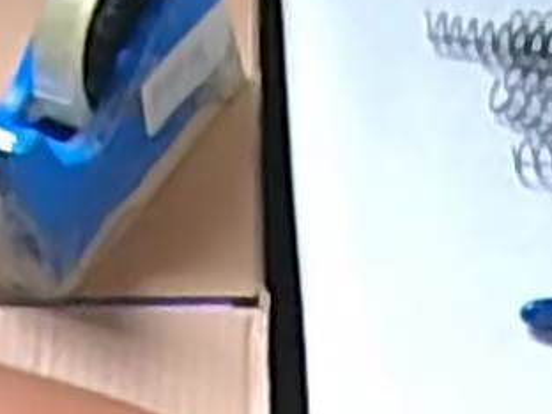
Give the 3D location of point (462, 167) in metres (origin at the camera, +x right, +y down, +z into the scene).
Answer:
(0.067, -0.014, 0.502)

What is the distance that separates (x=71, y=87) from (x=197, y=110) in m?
0.086

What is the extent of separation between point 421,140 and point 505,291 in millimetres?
77

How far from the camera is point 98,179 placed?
601mm

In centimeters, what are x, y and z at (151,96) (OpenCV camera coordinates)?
(-5.4, -4.8, 62.4)

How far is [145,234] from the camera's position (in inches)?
25.71

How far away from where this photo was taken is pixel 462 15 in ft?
1.764

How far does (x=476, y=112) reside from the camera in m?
0.518

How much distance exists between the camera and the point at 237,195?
0.683m

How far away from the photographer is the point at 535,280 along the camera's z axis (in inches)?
18.35

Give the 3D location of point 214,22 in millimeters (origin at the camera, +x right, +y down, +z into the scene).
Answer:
(-27, -84, 655)

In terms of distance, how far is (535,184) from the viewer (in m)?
0.500

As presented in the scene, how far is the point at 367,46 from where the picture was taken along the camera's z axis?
553 millimetres

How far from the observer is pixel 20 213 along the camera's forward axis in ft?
1.925

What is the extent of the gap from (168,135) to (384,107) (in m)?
0.157
